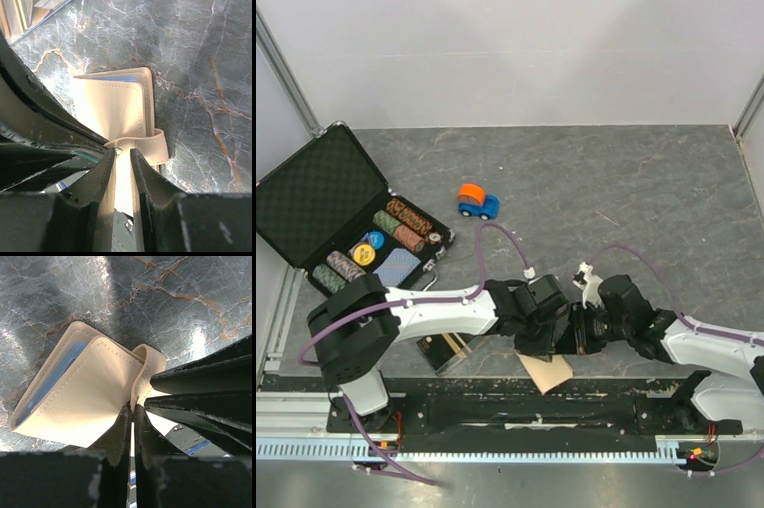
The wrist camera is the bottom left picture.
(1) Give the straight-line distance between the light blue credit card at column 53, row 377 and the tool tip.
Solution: 55mm
